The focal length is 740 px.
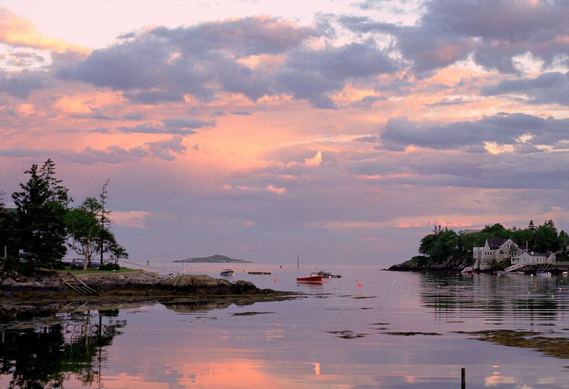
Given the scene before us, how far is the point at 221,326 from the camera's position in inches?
2621

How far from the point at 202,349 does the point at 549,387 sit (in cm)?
2379

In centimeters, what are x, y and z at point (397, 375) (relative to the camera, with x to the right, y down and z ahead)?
(596, 955, 3811)

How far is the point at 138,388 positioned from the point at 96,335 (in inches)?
971

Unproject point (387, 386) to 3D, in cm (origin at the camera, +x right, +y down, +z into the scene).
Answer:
(494, 920, 3465)

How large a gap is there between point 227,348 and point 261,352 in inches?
113

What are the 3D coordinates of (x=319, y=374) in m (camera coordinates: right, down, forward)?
(1.84, 9.52, 38.44)

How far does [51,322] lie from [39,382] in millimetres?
32696

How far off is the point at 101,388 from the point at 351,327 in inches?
1405

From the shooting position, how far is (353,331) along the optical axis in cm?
6271

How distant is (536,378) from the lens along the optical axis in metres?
35.8

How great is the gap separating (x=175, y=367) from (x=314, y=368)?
25.3ft

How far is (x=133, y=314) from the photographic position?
7968cm

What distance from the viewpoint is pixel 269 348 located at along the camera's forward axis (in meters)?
50.1

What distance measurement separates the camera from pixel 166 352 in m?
47.8

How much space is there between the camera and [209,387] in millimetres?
34510

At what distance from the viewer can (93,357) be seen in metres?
44.8

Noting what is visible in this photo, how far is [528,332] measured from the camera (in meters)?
58.9
